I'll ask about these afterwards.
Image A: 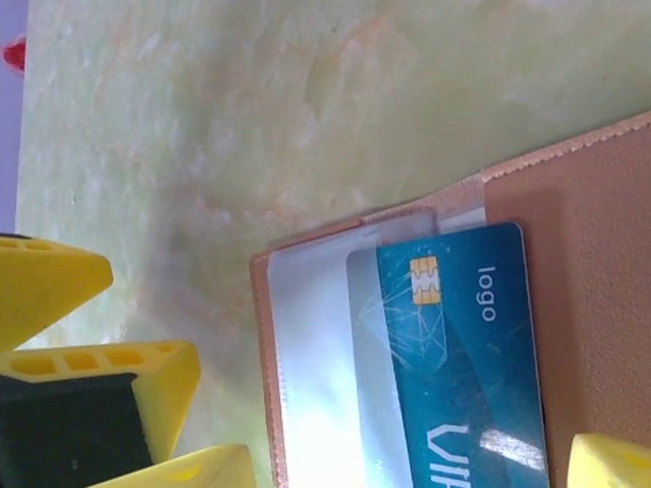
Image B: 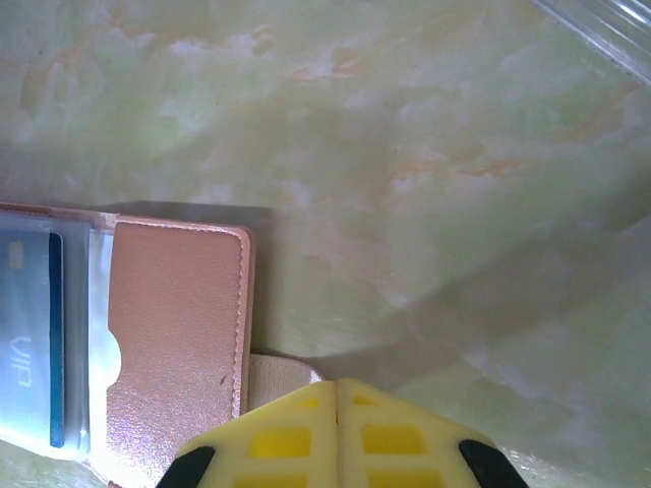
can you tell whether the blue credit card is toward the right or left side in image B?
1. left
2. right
1. left
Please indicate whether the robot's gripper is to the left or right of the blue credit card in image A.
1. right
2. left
2. left
